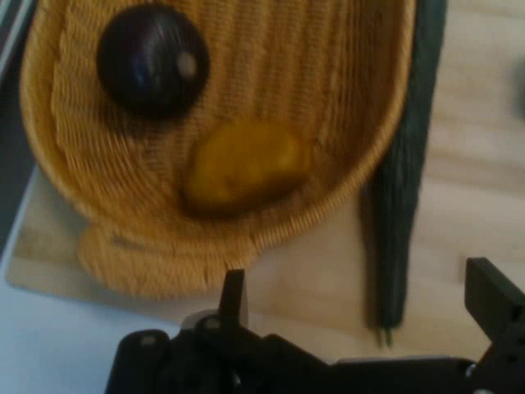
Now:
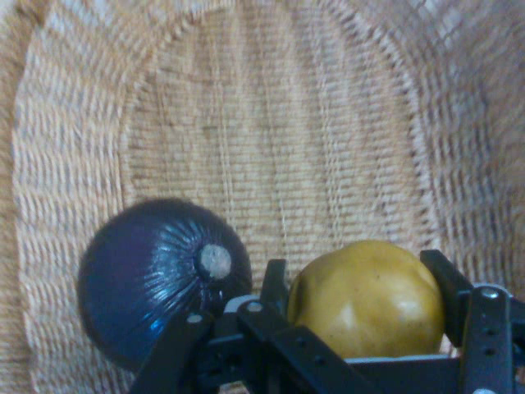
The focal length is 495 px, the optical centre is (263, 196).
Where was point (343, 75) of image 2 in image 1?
out of view
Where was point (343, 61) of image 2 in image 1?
out of view
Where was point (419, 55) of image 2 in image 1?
out of view
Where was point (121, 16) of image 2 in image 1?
out of view
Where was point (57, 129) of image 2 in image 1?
out of view
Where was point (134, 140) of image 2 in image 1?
out of view
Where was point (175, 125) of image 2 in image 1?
out of view
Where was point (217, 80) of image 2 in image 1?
out of view
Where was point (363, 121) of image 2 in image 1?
out of view
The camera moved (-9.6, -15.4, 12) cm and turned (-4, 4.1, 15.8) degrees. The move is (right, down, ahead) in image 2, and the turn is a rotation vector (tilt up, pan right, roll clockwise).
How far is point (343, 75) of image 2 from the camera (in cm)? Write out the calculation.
In image 1: out of view, so can't triangulate
Estimated depth ~ 28.4 cm
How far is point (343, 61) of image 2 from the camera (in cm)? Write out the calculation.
In image 1: out of view, so can't triangulate
Estimated depth ~ 28.6 cm
